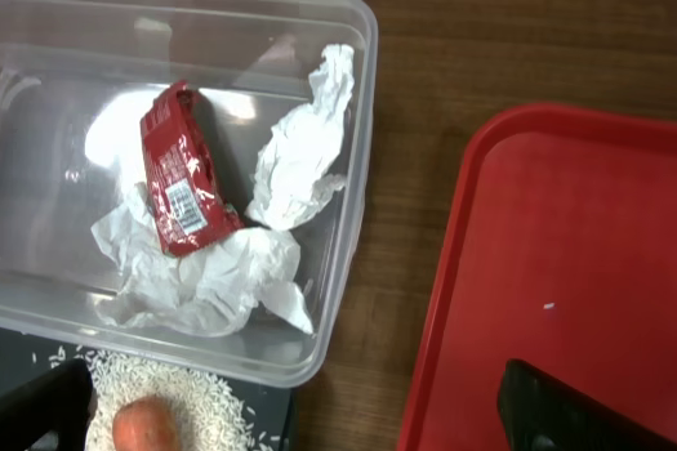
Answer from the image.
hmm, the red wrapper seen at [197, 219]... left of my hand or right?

left

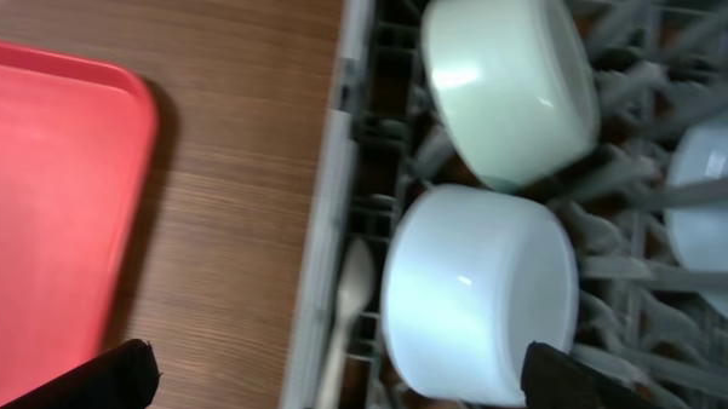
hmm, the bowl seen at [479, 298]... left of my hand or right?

right

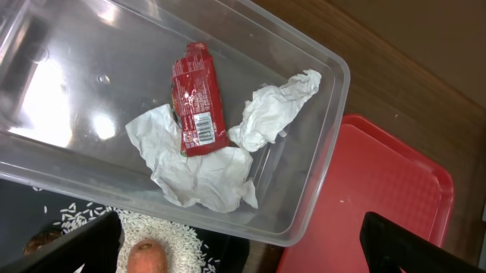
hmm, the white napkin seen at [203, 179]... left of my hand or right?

left

